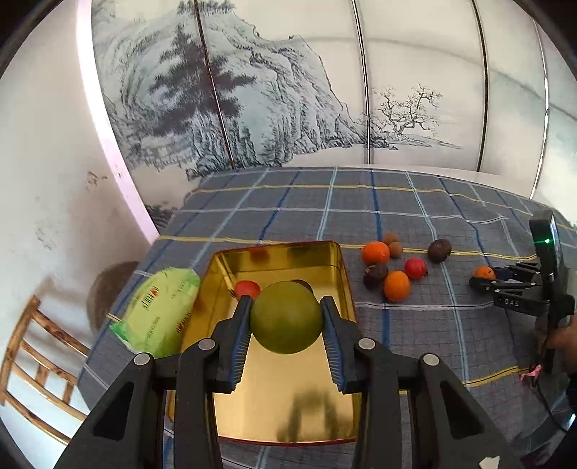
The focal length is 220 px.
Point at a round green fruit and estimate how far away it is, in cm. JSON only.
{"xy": [285, 313], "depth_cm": 9.4}
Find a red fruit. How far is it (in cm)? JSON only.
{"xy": [415, 267], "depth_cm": 26.5}
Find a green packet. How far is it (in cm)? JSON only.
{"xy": [157, 315], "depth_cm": 22.1}
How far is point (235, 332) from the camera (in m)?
0.082
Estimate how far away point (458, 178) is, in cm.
50.1
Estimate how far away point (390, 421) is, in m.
0.038
